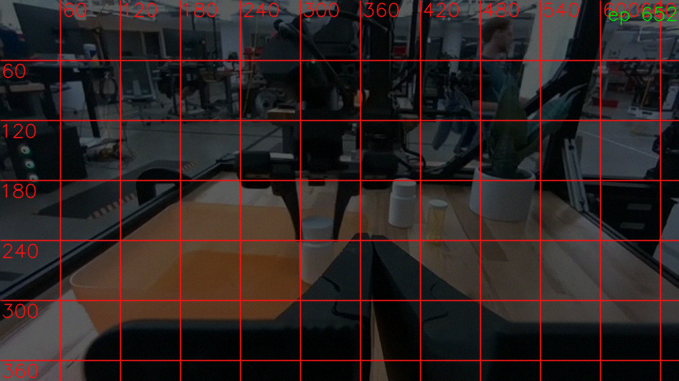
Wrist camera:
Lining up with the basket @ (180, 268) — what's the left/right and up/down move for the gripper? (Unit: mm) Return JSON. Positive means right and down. {"right_mm": -212, "down_mm": 179}
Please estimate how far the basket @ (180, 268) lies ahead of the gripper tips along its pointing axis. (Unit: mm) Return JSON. {"value_mm": 271}
